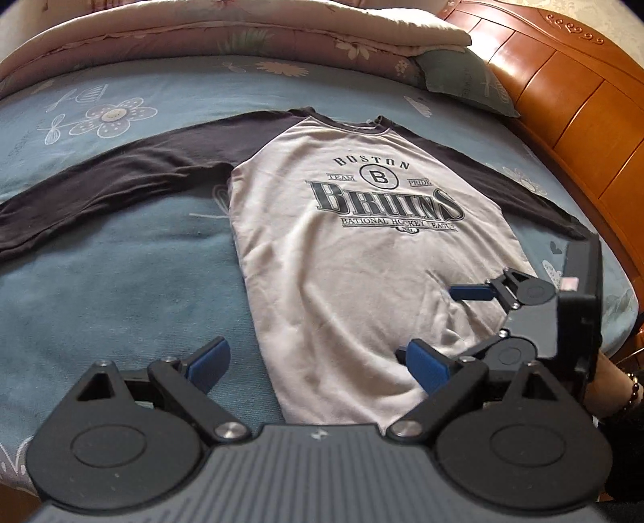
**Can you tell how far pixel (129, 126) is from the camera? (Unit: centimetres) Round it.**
Roughly 39 centimetres.

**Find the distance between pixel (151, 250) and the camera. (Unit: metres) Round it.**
Roughly 0.26 metres.

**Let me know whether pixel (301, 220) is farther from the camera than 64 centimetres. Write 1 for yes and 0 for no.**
0

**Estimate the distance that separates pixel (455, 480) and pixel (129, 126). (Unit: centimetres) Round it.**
Roughly 57 centimetres.

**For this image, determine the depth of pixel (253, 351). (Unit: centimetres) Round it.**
Roughly 23 centimetres.

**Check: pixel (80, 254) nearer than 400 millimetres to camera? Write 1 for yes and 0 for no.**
1

